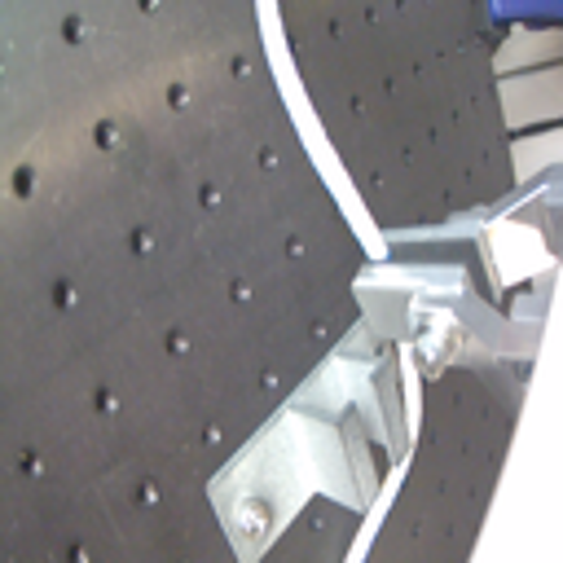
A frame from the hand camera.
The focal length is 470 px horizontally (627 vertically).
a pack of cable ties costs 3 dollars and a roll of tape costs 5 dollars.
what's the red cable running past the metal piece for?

the cable is actually white, not red, and the photo doesn't show what it's for.

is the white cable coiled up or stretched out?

it's stretched out in a gentle curve, not coiled.

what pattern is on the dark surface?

evenly spaced rows of small holes

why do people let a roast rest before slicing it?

resting helps the meat hold on to its juices when it's cut.

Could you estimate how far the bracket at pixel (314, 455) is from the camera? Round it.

6 in

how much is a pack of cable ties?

a pack of cable ties costs 3 dollars.

